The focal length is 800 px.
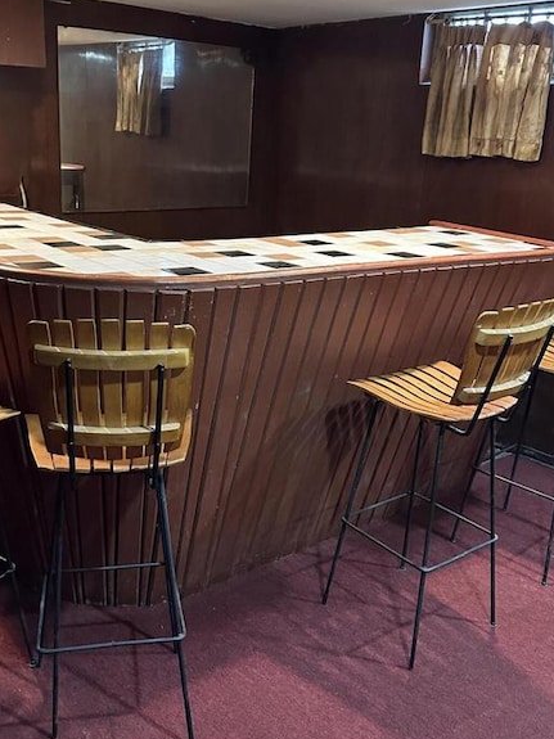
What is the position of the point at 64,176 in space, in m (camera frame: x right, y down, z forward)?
(-1.17, -1.06, 4.28)

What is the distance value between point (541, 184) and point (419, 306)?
1.62 m

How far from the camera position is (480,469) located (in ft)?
12.5

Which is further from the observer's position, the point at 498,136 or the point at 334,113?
the point at 334,113

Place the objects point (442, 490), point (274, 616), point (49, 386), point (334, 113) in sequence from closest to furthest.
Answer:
point (49, 386) < point (274, 616) < point (442, 490) < point (334, 113)

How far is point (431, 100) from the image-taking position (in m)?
4.16

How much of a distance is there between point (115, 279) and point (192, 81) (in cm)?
313

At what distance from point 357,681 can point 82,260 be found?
1.47 metres

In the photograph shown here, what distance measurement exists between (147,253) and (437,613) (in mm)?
1539

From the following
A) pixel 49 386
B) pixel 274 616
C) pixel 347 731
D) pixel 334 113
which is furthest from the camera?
pixel 334 113

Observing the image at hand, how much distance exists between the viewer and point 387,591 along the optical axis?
2853mm

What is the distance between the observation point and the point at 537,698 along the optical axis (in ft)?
7.86

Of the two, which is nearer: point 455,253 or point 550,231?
point 455,253

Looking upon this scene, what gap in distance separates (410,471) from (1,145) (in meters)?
2.59

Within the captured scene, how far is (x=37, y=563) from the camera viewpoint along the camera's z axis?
8.44 ft

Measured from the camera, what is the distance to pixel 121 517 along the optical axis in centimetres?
244

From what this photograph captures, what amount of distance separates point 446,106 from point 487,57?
1.02ft

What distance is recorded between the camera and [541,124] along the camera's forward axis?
3784 mm

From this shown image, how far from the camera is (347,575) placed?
2.93 m

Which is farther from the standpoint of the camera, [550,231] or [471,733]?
[550,231]

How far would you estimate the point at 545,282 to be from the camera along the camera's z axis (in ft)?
9.95

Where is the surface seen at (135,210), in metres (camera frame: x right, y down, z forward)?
(-0.85, -0.96, 4.70)

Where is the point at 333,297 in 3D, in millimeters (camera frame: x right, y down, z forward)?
(168, -217, 2398)
